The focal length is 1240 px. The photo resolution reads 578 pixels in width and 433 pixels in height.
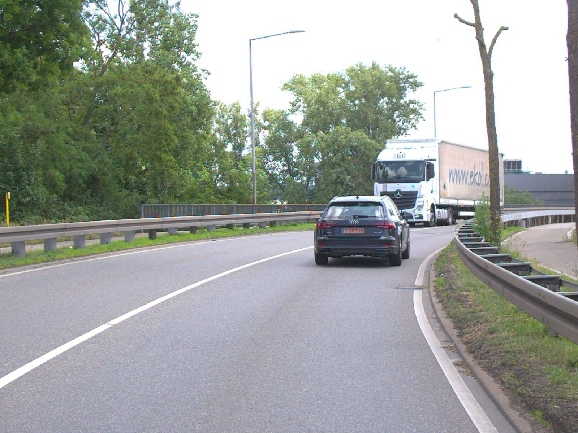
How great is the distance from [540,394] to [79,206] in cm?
3153

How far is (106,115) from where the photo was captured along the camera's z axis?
41.8 metres

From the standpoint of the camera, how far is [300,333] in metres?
13.8

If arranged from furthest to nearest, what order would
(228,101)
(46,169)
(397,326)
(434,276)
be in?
(228,101), (46,169), (434,276), (397,326)

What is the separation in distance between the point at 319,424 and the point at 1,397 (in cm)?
245

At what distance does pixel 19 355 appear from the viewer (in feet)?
37.9

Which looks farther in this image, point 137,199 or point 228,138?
point 228,138

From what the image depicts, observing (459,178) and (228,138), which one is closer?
(228,138)

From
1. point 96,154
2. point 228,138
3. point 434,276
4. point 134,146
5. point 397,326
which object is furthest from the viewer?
point 228,138

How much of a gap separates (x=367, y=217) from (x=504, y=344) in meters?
12.8

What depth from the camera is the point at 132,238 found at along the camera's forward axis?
112ft

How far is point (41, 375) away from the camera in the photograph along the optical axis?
33.7 ft

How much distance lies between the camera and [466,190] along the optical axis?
60943 mm

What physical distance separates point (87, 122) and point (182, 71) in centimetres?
633

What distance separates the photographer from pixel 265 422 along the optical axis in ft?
27.6

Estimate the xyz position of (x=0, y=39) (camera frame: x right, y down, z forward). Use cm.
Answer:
(-547, -334, 2336)

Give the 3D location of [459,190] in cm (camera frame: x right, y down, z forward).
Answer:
(819, -125, 5970)

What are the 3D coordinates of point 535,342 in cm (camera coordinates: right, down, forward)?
(227, 115, 1140)

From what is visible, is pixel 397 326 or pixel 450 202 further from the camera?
pixel 450 202

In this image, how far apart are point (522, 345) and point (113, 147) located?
30.5 m

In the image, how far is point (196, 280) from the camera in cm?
2126

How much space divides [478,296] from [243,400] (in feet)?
26.0

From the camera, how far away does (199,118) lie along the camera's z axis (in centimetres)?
4577
